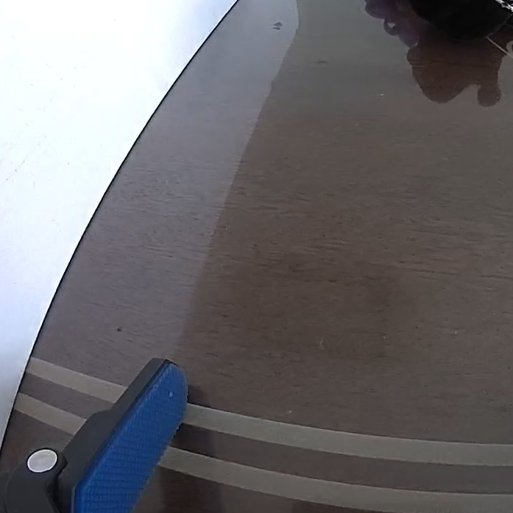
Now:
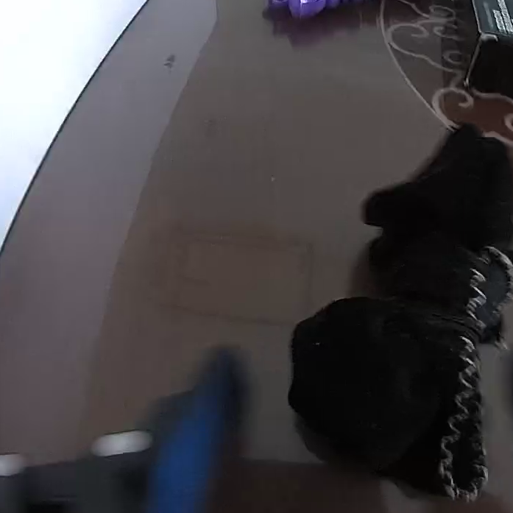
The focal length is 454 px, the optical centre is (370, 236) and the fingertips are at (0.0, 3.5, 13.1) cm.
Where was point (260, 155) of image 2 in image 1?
[369, 81]
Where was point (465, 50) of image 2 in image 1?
out of view
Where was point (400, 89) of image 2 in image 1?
[479, 42]
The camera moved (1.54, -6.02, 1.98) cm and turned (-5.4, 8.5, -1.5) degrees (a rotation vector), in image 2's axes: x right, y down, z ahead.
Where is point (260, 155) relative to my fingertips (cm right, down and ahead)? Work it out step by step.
In image 1: (369, 81)
Lens distortion: small
With the camera's turn undone = (369, 81) rotated by (5.4, -8.5, 1.5) degrees = (305, 29)
Shift in y = 29 - 155 = -126 px
Pixels from centre = 29 - 236 = -207 px
Depth = (focal length * move down - pixels from centre * move ahead) / shift = (454 * (-6.02) - (-207) * 1.98) / (-126) = (-2733.08 - (-409.86)) / (-126) = -2323.22 / (-126) = 18.4 cm
Right of the camera ~ -4.6 cm
Down from the camera ~ -3.4 cm
From the fingertips = (right, down, depth) - fingertips = (-4.6, -3.4, 18.4) - (0.0, 3.5, 13.1) = (-4.6, -6.9, 5.3) cm
If I closed now, would that point be between the fingertips? no
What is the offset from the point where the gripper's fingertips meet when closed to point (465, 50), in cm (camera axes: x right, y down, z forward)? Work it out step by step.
In image 1: out of view, so can't triangulate
Depth by eye ~ 21.4 cm
Right of the camera ~ 4.9 cm
Down from the camera ~ -9.5 cm
From the fingertips = (right, down, depth) - fingertips = (4.9, -9.5, 21.4) - (0.0, 3.5, 13.1) = (4.9, -13.0, 8.3) cm
If I closed now, would that point be between the fingertips? no
